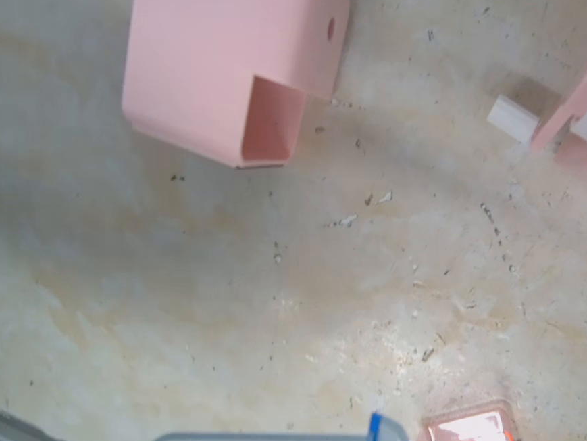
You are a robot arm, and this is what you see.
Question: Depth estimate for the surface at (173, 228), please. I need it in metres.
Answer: 0.262 m

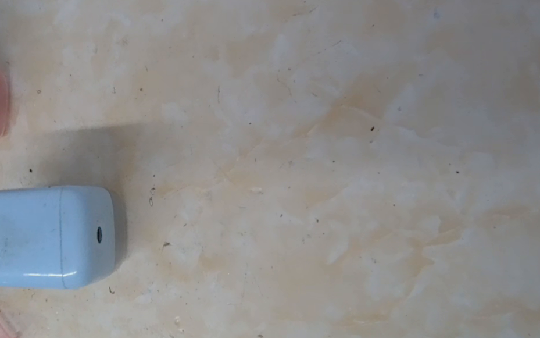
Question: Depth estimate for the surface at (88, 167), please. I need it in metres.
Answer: 0.262 m

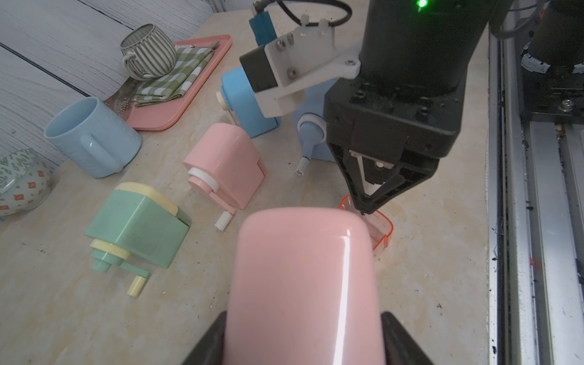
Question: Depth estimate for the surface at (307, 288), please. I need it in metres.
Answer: 0.075 m

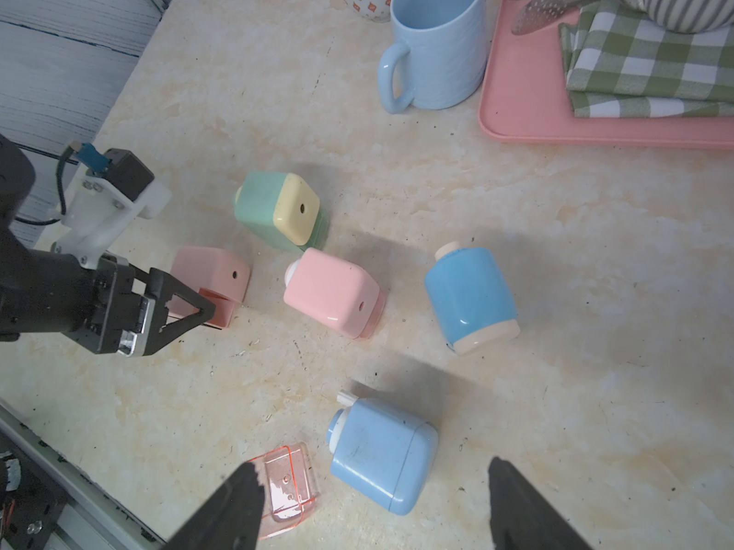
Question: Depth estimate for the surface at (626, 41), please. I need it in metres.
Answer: 0.309 m

